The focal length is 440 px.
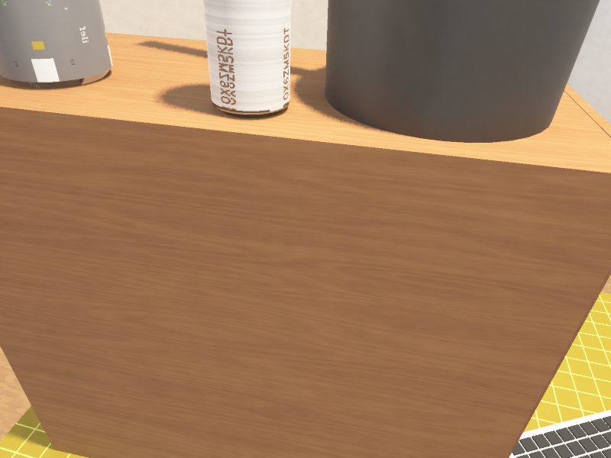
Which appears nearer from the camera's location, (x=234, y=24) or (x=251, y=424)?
(x=234, y=24)

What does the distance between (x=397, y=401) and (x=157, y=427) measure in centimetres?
26.8

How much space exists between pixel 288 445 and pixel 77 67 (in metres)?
0.390

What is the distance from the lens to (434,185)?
0.261m

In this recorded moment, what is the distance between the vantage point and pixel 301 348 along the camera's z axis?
0.362 metres

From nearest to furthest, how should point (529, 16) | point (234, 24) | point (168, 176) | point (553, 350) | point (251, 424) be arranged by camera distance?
point (529, 16) → point (234, 24) → point (168, 176) → point (553, 350) → point (251, 424)

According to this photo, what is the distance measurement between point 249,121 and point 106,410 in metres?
0.375

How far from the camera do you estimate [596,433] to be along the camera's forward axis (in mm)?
584

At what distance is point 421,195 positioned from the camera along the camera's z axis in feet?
0.872

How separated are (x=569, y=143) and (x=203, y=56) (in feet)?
1.037

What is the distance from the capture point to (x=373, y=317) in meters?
0.328

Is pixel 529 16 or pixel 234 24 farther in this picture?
pixel 234 24

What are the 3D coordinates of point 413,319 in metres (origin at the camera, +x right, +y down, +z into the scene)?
(0.079, 0.066, 0.322)

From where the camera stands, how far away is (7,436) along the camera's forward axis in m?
0.568

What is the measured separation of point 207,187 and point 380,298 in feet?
0.473

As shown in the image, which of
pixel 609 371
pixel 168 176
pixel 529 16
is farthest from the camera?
pixel 609 371

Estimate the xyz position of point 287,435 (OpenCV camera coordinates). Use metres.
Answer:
(-0.018, 0.205, 0.437)

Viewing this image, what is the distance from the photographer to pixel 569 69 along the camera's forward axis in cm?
26.8

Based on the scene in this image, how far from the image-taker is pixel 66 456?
1.804 ft

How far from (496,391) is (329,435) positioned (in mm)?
165

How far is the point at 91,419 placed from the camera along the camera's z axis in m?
0.494

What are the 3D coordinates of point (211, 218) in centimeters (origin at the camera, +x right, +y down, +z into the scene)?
(-6.5, -0.7, 30.6)

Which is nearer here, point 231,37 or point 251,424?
point 231,37
